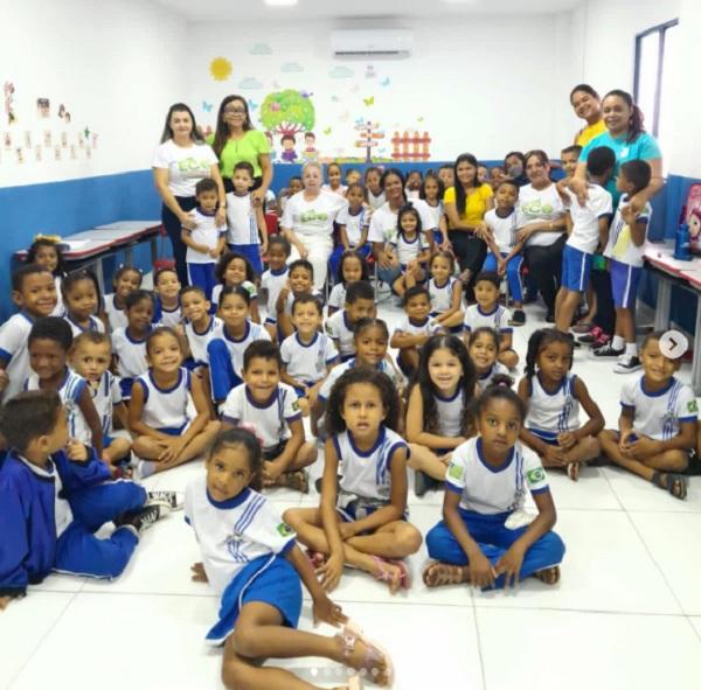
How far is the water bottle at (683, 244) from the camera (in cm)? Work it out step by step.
Edge pixels: (682, 223), (682, 260)
Real span ≈ 21.2 cm
Span in pixels = 260 - 223 = 37 px
Focal length ≈ 730 px
Depth = focal length × real span / span in pixels = 730 × 21.2 / 37 = 418.3 cm
